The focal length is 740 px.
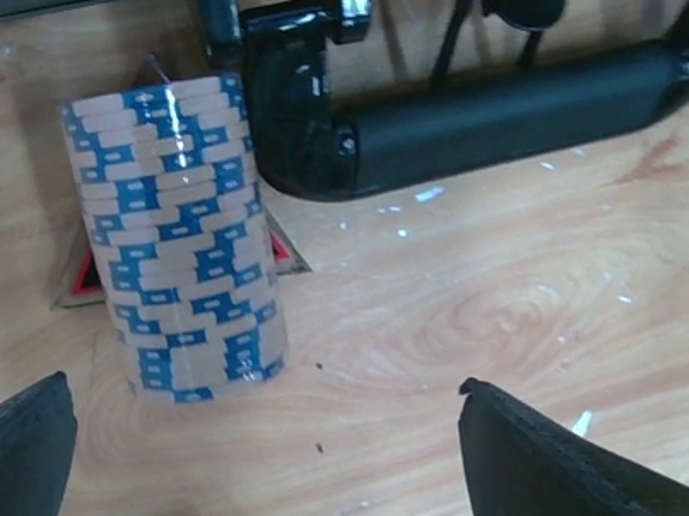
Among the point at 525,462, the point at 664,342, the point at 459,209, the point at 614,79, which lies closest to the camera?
the point at 525,462

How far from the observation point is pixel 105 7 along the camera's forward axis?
0.591 feet

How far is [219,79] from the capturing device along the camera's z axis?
0.149m

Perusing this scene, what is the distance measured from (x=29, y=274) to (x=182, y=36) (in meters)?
0.073

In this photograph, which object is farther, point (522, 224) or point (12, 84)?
point (522, 224)

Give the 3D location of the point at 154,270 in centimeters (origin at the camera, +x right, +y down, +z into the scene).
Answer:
(-3.9, 0.3, 15.0)

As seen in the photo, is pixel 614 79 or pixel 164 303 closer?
pixel 164 303

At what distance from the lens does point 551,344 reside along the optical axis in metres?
0.243

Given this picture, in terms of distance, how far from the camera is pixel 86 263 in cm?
18.6

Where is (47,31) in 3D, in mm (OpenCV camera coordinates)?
(-72, -55, 177)

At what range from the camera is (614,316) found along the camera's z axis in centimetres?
24.8

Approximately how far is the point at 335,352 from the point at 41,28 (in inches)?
4.65

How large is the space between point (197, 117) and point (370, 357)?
0.104m

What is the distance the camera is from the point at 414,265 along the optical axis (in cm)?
22.2

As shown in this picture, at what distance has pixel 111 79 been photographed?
0.605 ft

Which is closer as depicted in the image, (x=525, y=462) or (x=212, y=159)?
(x=525, y=462)

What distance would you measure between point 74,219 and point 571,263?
150 millimetres

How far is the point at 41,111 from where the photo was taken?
0.180 metres

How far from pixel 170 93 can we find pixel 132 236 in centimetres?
3.0

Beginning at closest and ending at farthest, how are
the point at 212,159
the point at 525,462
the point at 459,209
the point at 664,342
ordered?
the point at 525,462
the point at 212,159
the point at 459,209
the point at 664,342

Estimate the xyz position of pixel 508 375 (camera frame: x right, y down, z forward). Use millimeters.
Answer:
(52, 38, 241)

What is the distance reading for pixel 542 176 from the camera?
0.750 feet
